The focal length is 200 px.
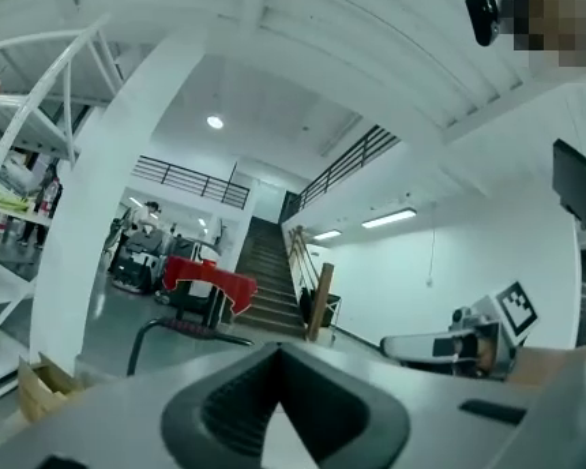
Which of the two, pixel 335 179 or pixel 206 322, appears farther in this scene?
pixel 335 179

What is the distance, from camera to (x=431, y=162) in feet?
6.485

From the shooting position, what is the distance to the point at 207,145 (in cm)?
691.2

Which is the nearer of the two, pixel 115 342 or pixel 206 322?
pixel 115 342

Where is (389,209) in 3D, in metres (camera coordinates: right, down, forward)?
(1.802, -0.478, 3.688)

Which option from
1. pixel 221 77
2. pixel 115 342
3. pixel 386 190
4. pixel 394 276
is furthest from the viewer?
pixel 221 77

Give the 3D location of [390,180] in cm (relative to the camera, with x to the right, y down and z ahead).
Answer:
(132.6, -73.4, 264.0)

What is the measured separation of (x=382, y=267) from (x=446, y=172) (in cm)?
212.9

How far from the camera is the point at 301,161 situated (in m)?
7.002

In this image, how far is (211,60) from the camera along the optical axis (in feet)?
12.214

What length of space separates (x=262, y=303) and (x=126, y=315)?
212.3 centimetres

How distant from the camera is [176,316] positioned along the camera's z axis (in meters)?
1.937

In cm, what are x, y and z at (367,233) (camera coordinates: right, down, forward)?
(170.5, -2.1, 460.6)

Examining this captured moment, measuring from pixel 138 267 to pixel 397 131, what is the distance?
3.632m

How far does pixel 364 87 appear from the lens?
151.0 centimetres

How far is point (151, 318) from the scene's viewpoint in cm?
193.3

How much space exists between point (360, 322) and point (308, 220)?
8.648 feet

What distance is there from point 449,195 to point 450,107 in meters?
1.683

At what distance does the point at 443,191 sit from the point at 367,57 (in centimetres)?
226.9

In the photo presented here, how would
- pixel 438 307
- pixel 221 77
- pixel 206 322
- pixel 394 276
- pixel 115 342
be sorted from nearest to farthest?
pixel 115 342
pixel 206 322
pixel 438 307
pixel 394 276
pixel 221 77

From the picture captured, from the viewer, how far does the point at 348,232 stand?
5401 mm

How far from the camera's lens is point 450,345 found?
0.569ft

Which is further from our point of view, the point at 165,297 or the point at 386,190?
the point at 386,190
